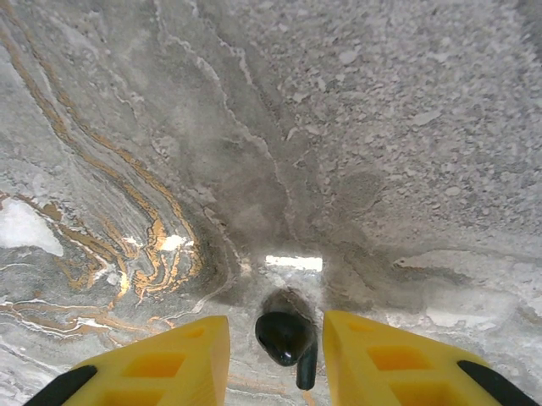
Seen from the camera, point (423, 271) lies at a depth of 9 cm.
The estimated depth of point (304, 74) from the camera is 7 cm.
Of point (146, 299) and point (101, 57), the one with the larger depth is point (146, 299).
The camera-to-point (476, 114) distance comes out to 8 cm.
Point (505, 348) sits 10 cm from the camera.
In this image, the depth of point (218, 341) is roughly 8 cm.
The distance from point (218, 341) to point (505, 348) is 9 cm.
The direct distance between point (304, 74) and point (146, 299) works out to 8 cm.
